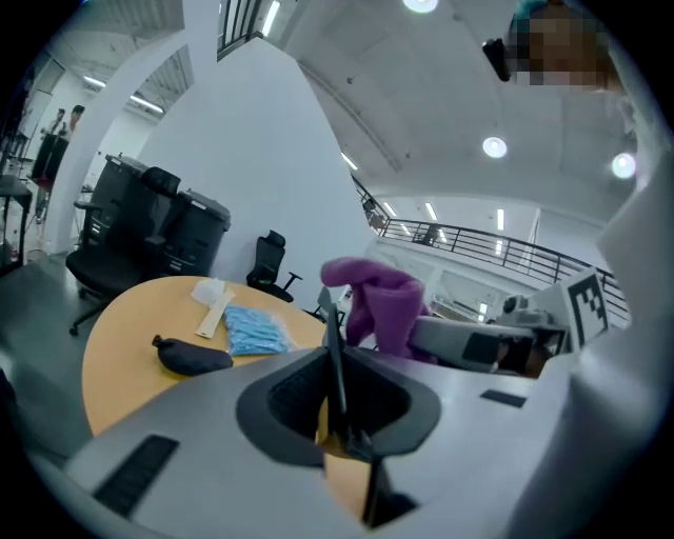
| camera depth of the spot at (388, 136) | 4.38 meters |
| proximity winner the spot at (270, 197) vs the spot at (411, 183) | The spot at (270, 197) |
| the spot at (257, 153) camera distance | 1.64 meters |
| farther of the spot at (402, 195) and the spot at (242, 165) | The spot at (402, 195) |
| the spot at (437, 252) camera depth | 3.60 meters |
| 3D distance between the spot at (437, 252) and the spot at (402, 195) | 3.08 meters |
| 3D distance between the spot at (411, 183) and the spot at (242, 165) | 5.65 meters |
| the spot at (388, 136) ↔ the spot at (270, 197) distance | 5.14 meters |
